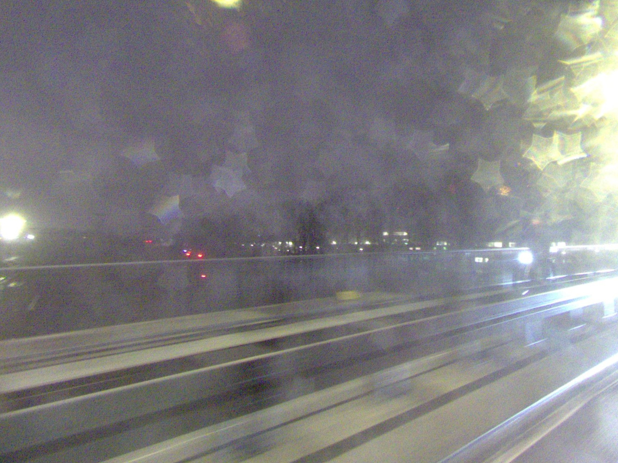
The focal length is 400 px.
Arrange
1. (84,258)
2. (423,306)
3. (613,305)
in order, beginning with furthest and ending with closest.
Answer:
1. (423,306)
2. (613,305)
3. (84,258)

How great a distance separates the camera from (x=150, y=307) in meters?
60.9

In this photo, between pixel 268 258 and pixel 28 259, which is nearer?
pixel 28 259

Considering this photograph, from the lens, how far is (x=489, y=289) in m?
9.17

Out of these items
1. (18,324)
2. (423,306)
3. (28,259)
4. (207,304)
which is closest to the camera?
(28,259)

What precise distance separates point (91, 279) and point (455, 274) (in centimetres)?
676

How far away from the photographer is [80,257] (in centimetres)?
443

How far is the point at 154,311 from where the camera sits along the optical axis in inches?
2249

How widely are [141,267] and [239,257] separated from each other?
49.3 inches

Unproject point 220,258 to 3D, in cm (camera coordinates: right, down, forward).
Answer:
(-114, 34, 536)

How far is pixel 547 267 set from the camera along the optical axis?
8.94 metres

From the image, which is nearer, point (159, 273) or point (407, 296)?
point (159, 273)

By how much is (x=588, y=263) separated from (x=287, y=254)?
10.9 m

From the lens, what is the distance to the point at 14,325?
166 feet

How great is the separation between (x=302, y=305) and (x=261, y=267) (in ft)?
186

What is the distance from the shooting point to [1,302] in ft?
13.1

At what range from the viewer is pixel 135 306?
61.7 meters

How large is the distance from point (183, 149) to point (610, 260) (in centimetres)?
1563

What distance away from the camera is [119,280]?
4644 millimetres

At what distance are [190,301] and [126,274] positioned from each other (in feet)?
215

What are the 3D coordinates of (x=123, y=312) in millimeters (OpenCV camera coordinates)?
(-25049, 10649, 56684)

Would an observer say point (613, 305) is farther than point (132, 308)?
No

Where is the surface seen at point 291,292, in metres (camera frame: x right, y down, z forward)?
(-3.24, 11.09, 76.35)
